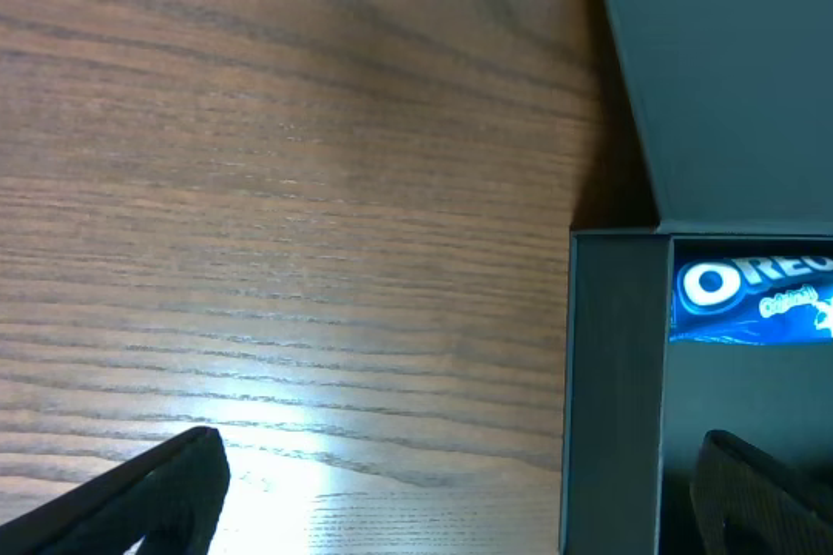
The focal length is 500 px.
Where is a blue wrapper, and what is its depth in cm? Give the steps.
Location: (768, 299)
Endpoints: (807, 256), (807, 341)
Apparent span = 341 - 256 = 85 px
Physical span ~ 4.2 cm
Distance = focal length * physical span / apparent span = 500 * 4.2 / 85 = 24.7 cm
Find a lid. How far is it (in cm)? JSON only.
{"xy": [785, 90], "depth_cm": 21.6}
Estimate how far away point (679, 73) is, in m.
0.208
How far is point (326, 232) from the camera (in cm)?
23.6
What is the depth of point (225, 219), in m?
0.227
